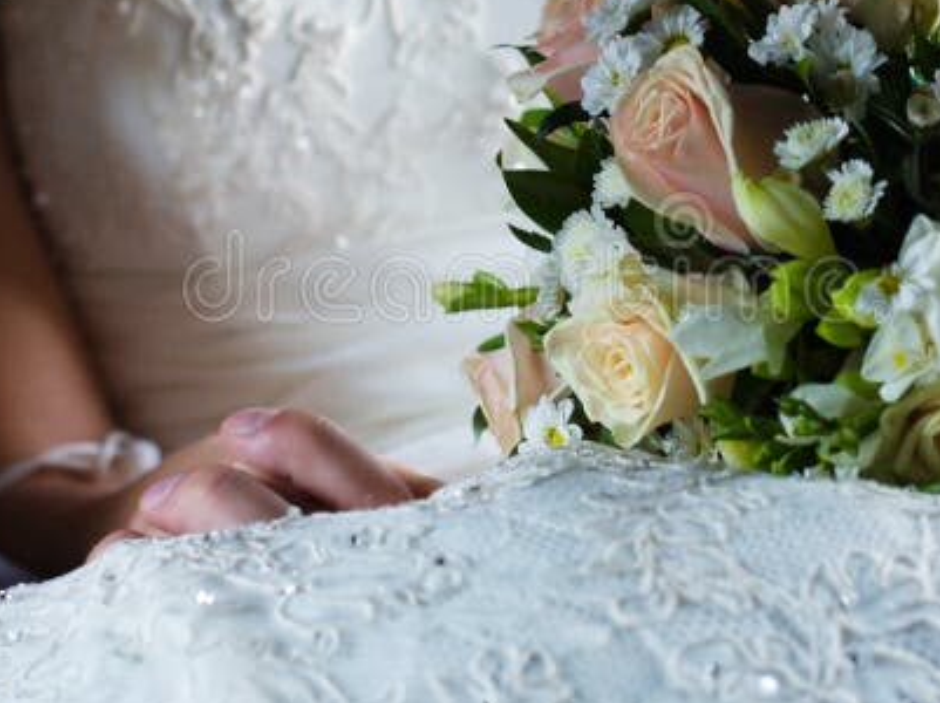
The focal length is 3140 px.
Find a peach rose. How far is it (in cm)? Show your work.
Pixel: (702, 146)
Edges: (648, 71), (772, 244)
Span in pixels = √((772 - 648)² + (244 - 71)²) = 213 px
Physical span ≈ 5.3 cm
Distance from the camera = focal length · physical span / span in pixels = 3140 · 5.3 / 213 = 78.1 cm
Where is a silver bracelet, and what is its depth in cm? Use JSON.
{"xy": [73, 460], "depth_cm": 107.5}
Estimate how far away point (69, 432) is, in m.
1.08
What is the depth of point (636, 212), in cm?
80.6
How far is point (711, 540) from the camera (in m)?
0.73
